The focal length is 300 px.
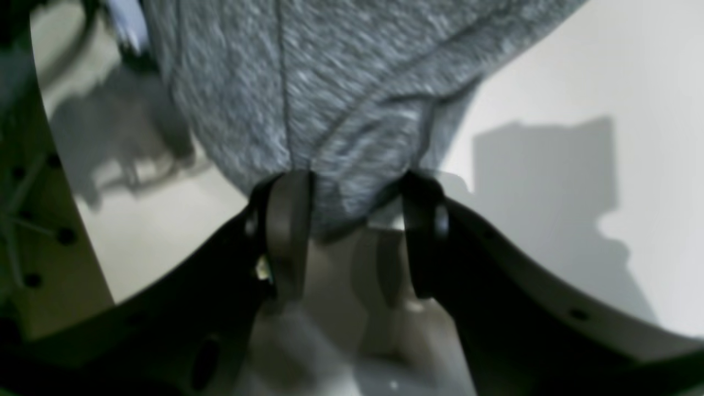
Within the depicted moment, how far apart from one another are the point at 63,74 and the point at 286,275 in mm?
183

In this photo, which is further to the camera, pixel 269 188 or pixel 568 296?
pixel 269 188

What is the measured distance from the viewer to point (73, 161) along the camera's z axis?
0.517 feet

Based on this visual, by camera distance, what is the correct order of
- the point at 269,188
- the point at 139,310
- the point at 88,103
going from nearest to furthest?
1. the point at 139,310
2. the point at 269,188
3. the point at 88,103

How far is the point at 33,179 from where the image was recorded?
0.17 meters

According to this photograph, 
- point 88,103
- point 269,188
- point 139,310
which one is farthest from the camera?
point 88,103

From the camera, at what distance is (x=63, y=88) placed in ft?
0.53

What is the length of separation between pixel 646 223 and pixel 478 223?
0.06 metres

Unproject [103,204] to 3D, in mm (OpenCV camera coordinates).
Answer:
(-126, 3, 150)

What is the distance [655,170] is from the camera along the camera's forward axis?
95mm

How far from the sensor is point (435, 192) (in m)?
0.08

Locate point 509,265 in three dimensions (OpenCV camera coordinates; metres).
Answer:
(0.033, 0.014, 0.064)

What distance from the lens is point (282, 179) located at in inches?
3.59

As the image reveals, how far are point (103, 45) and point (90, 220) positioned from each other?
88 millimetres

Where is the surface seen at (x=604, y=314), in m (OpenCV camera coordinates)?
(0.043, 0.020, 0.050)

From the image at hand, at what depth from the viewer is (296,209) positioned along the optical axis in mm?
87

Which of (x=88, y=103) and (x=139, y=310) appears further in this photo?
(x=88, y=103)

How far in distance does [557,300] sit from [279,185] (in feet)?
0.23

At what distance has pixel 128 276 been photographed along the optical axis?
0.476 ft

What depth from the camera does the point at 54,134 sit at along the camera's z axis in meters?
0.16

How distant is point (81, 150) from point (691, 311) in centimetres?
26.3

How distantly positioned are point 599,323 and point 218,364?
0.08 metres

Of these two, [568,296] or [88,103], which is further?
[88,103]
